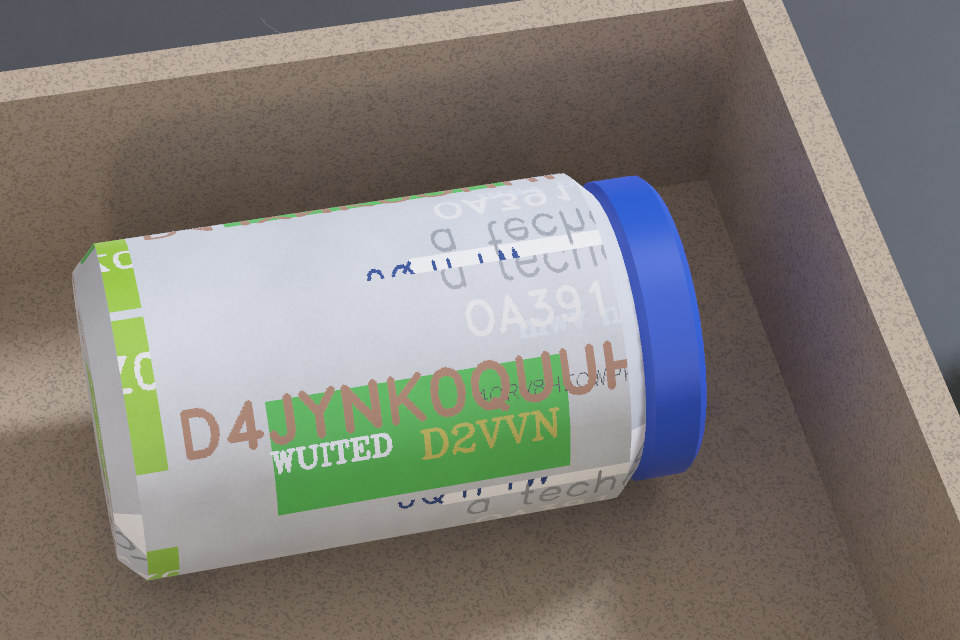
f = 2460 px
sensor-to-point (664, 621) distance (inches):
23.8
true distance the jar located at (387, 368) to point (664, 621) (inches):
4.1
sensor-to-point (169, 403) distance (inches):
21.5
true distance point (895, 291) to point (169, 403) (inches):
6.8
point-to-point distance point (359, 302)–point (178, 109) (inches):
3.5
